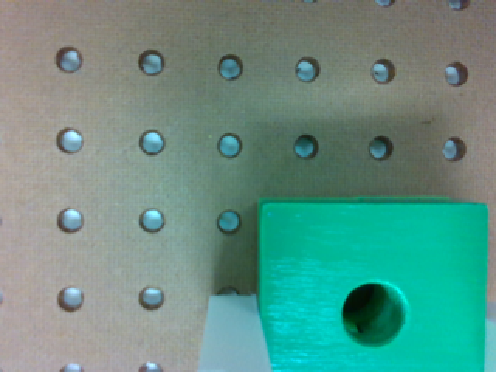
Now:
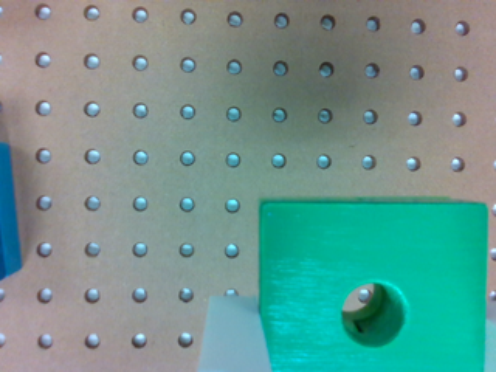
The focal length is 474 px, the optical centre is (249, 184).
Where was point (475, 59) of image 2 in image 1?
out of view
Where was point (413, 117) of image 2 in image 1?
out of view
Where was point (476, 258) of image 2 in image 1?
moved
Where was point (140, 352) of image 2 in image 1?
out of view
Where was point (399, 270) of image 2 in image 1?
moved
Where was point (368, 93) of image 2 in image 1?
[453, 34]
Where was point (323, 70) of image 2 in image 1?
out of view
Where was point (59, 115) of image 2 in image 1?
out of view
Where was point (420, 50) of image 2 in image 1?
out of view
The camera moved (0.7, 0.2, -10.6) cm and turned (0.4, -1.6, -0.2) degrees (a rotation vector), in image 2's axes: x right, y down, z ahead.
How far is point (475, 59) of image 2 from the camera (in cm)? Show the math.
Same point in image 1: out of view, so can't triangulate
Depth by eye ~ 26.9 cm
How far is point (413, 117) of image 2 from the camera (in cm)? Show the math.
Same point in image 1: out of view, so can't triangulate
Depth by eye ~ 26.7 cm
